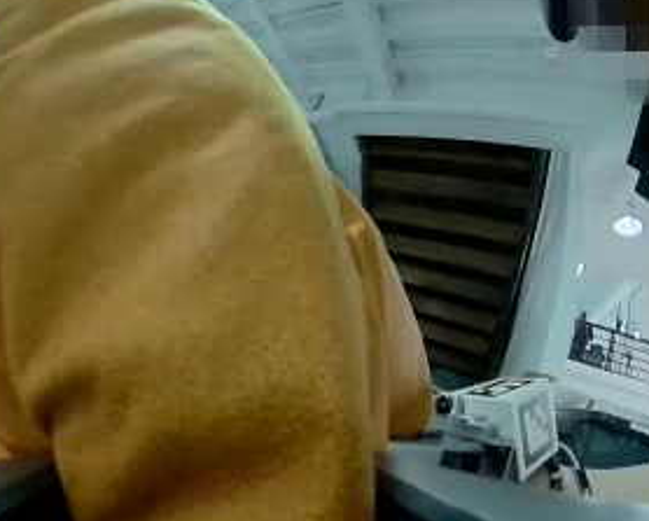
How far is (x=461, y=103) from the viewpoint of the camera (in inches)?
82.25

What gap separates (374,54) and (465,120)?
65.2 centimetres

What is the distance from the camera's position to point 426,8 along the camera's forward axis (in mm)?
1755

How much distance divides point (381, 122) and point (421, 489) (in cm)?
247.8

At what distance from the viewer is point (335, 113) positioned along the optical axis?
238.3 cm

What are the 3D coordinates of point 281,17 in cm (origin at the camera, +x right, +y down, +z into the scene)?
(-17.7, -152.4, 200.6)

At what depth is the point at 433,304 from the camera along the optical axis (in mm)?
3196

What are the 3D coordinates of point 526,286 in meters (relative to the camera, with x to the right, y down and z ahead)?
(1.537, 0.178, 2.707)

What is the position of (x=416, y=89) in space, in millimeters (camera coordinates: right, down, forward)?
(648, -1103, 2313)

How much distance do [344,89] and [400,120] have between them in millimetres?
477

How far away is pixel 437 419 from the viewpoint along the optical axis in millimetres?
310

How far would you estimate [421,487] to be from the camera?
9.6cm

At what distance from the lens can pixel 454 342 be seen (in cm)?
319.6

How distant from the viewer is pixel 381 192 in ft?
9.66

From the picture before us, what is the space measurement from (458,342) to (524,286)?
2.506 ft

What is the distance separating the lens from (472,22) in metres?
1.75
